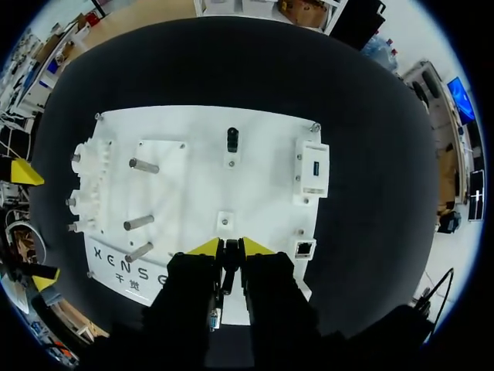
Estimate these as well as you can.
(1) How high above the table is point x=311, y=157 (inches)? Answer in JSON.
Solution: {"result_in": 1.1}
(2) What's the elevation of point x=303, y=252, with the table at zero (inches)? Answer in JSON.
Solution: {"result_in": 0.9}
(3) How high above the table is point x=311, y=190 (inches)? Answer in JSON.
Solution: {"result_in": 1.1}
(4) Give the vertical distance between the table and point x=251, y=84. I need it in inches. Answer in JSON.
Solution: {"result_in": 0.0}
